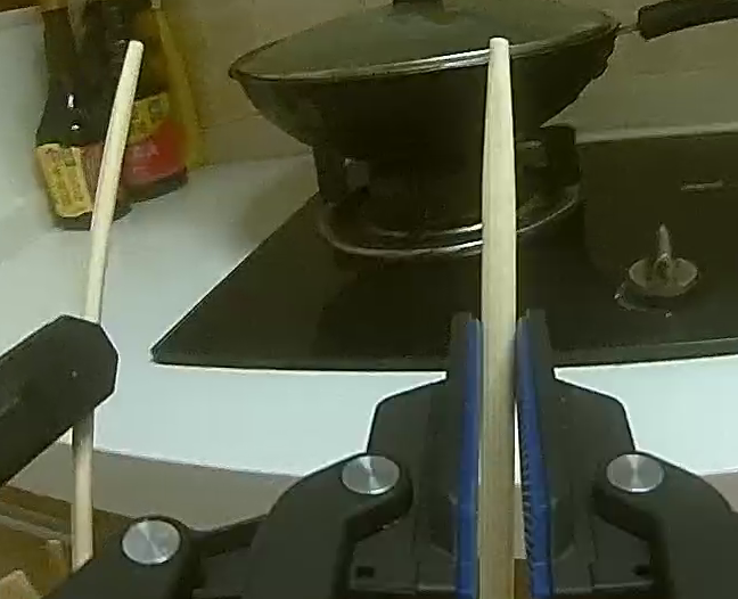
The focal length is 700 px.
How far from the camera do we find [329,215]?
59.9cm

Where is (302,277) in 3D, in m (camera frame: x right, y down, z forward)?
(-0.048, -0.015, 0.509)

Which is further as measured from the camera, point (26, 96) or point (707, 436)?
point (26, 96)

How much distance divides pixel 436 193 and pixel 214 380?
23.7 cm

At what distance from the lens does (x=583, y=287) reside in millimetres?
415

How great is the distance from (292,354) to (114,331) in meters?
0.161

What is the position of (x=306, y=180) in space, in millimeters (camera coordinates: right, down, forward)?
(-71, -131, 775)

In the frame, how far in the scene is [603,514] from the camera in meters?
0.079

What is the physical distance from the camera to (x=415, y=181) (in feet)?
1.811

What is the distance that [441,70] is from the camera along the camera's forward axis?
41.0 centimetres

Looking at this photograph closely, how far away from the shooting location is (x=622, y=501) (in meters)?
0.077

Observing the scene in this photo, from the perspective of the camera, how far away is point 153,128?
785mm

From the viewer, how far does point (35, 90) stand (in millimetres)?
742

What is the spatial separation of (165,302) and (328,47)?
22.8 centimetres

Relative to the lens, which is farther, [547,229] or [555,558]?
[547,229]

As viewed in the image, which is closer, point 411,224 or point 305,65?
point 305,65

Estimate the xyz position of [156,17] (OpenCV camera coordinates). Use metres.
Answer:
(-0.273, -0.330, 0.785)

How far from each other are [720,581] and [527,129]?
0.465 metres

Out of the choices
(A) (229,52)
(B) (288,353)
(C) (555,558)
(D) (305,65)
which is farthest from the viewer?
(A) (229,52)

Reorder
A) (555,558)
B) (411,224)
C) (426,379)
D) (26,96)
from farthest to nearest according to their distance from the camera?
(26,96), (411,224), (426,379), (555,558)

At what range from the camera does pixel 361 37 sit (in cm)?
46.9

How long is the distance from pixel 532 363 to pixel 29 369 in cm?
9.2
